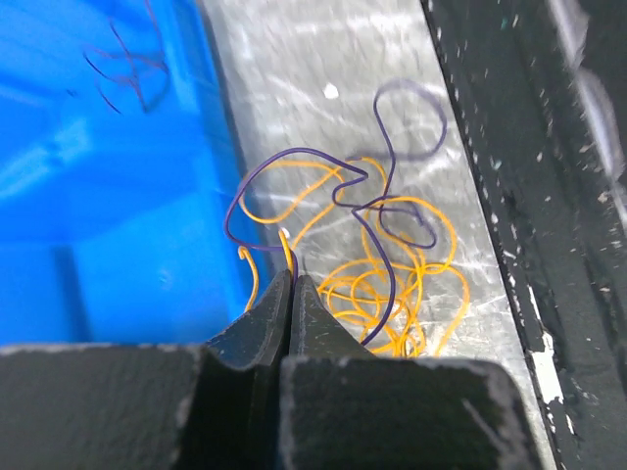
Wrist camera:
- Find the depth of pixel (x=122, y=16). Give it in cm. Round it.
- 31 cm
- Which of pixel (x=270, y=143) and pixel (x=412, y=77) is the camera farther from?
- pixel (x=270, y=143)
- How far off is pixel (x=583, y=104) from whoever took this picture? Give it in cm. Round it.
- 21 cm
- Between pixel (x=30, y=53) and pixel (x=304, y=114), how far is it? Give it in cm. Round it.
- 25 cm
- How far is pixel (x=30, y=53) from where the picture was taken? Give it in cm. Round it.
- 33 cm
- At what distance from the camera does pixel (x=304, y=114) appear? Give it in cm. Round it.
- 28 cm
